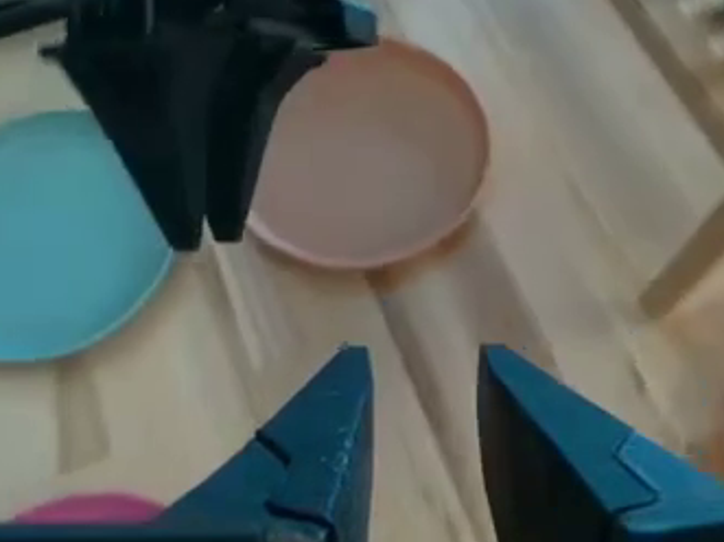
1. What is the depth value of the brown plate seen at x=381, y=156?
0.503 m
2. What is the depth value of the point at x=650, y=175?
0.487 m
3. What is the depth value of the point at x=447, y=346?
0.445 m
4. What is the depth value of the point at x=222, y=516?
0.058 m
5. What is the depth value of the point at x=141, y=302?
0.451 m
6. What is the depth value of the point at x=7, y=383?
0.448 m
